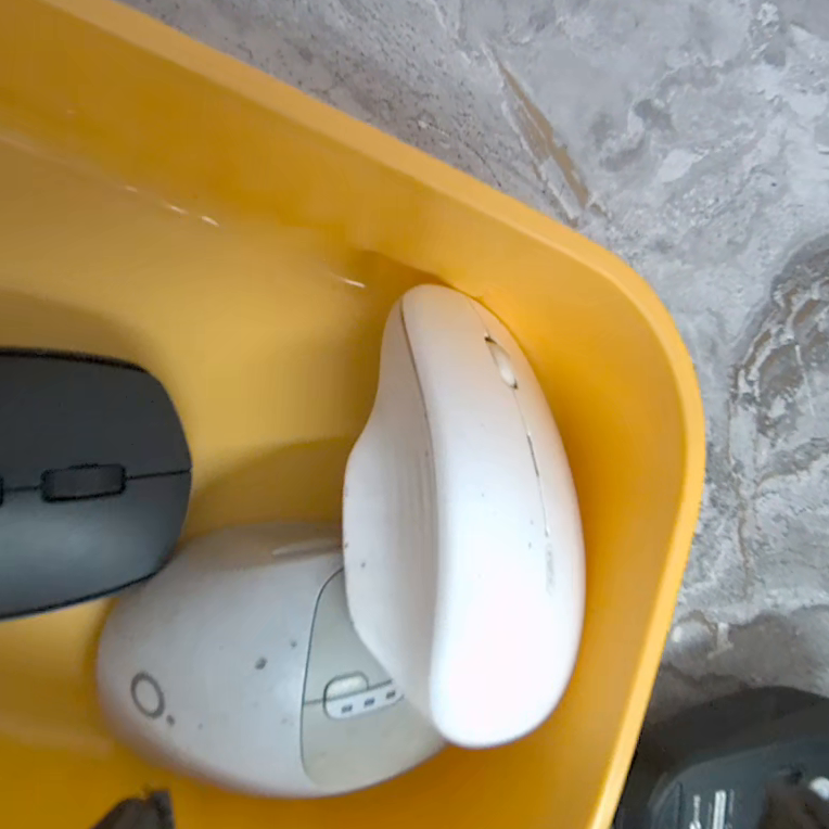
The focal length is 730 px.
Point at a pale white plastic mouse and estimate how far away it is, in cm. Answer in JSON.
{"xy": [466, 540], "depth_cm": 16.2}
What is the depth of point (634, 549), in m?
0.181
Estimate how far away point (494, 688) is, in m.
0.165
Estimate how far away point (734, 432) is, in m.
0.261
